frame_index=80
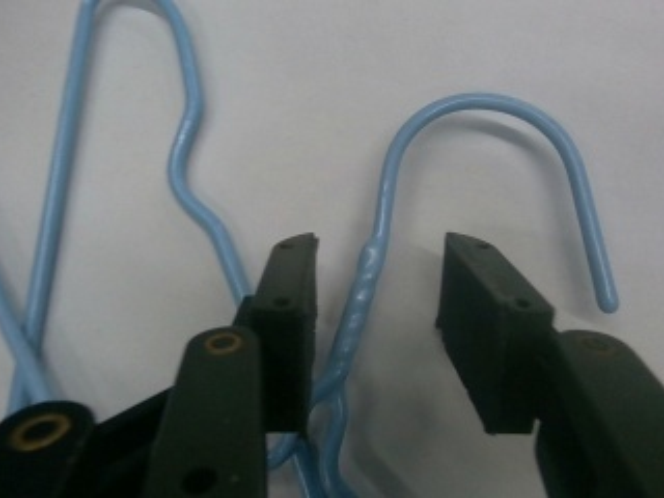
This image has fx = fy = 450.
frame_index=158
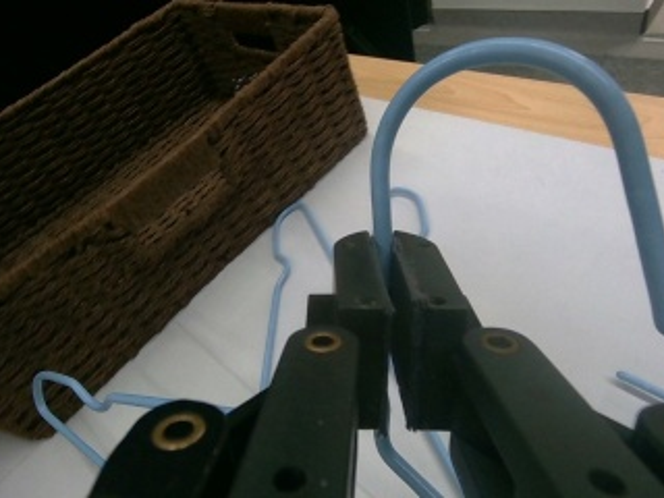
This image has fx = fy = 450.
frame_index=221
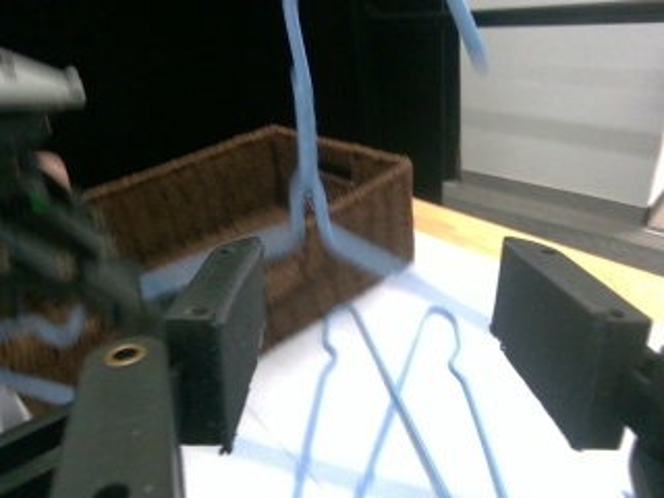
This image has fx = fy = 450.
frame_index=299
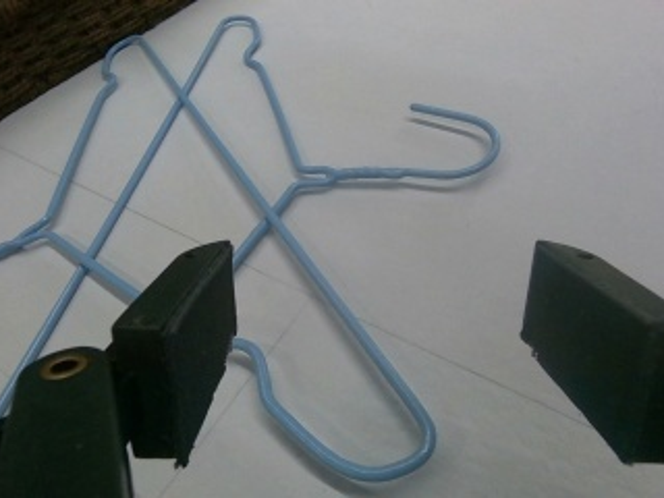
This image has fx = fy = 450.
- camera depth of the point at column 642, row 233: 179 mm
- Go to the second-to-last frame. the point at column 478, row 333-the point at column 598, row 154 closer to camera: The point at column 478, row 333
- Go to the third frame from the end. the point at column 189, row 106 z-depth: 564 mm
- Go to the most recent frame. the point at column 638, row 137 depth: 213 mm
